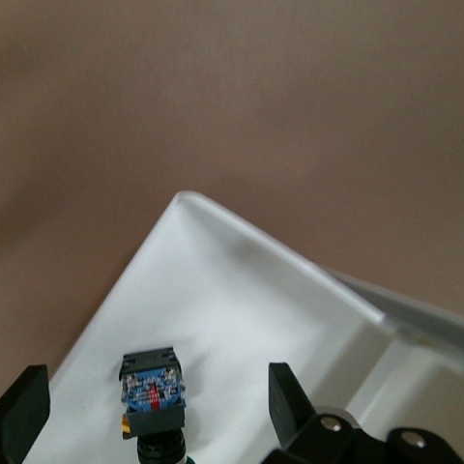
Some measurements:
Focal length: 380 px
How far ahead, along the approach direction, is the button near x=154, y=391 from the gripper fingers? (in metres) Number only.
0.059
